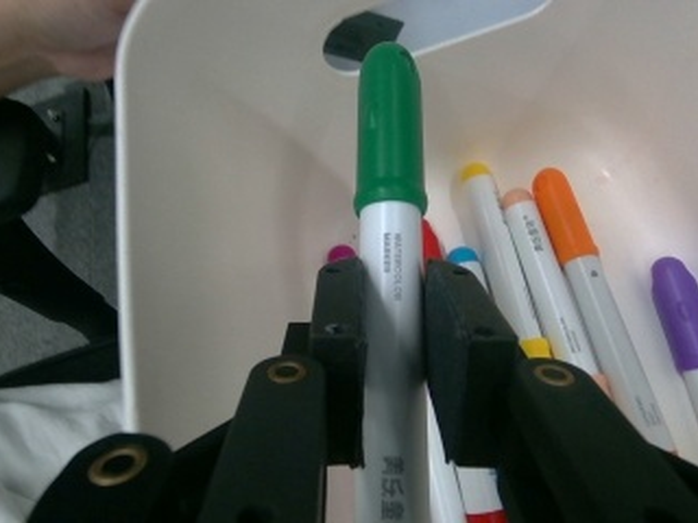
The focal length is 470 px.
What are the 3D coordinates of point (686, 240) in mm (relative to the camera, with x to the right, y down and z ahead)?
(141, -9, 199)

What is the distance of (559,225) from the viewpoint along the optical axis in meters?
0.204

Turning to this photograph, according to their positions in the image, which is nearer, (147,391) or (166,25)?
(147,391)

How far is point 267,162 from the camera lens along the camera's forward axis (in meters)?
0.176

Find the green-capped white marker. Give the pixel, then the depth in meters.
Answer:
(389, 219), 0.098 meters

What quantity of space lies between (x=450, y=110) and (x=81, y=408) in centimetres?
31.5

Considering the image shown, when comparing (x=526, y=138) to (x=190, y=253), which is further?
(x=526, y=138)

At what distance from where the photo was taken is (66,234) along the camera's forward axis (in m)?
1.118

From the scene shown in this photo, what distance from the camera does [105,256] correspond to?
1075 mm

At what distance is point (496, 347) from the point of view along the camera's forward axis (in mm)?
69

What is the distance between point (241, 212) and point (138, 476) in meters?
0.106

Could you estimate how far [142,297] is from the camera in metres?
0.092

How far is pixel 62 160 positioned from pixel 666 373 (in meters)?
1.329

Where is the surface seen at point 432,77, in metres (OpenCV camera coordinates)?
(0.032, -0.070, 0.180)

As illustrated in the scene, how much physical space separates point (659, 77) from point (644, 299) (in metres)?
0.088

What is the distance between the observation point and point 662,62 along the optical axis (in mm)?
174

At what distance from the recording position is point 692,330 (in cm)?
18.0

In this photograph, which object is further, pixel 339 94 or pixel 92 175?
pixel 92 175
